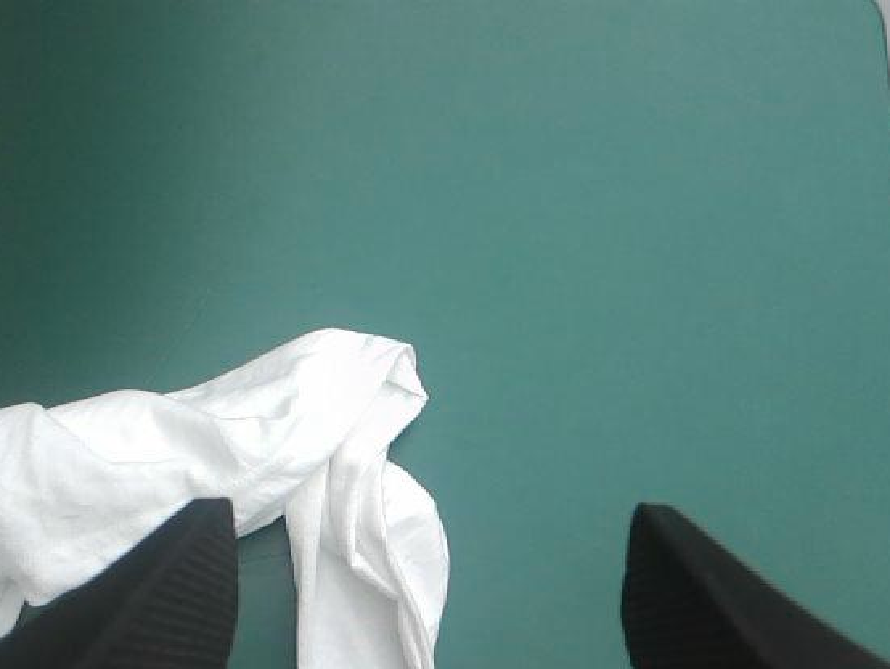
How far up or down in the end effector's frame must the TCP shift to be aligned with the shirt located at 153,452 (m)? down 0.087
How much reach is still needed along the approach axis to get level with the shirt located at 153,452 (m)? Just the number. 0.197
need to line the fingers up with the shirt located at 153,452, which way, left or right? left
